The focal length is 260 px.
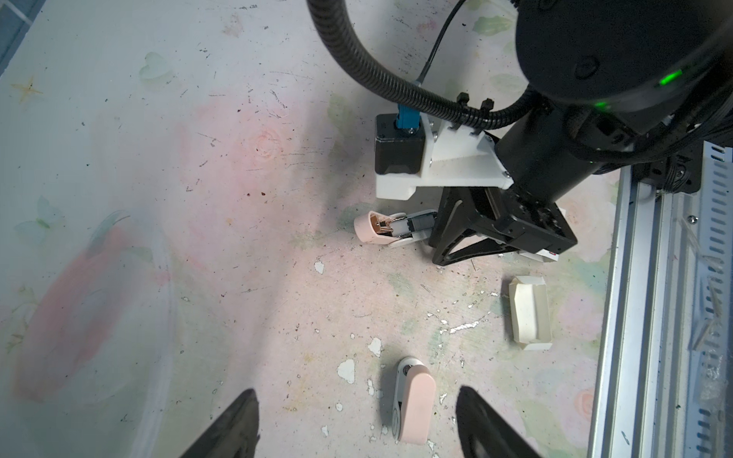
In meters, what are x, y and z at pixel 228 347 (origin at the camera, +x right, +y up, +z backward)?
(-0.134, -0.108, -0.237)

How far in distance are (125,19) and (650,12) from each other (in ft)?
1.490

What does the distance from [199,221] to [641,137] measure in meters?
0.337

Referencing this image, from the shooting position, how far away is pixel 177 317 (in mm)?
239

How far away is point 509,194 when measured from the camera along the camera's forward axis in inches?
6.92

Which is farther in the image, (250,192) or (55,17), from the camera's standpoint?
(55,17)

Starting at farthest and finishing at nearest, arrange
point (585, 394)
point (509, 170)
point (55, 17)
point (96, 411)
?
1. point (55, 17)
2. point (585, 394)
3. point (96, 411)
4. point (509, 170)

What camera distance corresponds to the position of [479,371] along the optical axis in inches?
10.06

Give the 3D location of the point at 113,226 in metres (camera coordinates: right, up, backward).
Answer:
(-0.258, 0.002, -0.252)

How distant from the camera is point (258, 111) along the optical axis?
294 mm

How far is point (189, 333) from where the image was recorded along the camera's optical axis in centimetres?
23.7

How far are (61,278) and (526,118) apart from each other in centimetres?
41.8

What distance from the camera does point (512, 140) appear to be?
17.7 cm

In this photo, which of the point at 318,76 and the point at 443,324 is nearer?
the point at 443,324

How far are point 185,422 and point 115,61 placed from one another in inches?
14.49

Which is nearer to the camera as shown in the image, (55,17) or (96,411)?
(96,411)

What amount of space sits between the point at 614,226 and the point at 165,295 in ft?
1.593

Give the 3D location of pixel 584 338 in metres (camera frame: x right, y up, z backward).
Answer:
(0.228, -0.108, -0.273)

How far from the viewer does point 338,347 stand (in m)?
0.247

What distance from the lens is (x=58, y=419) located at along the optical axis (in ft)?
0.688

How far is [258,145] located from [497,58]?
307 millimetres

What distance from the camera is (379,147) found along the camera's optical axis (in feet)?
0.551

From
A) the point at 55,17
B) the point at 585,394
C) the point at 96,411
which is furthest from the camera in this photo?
the point at 55,17
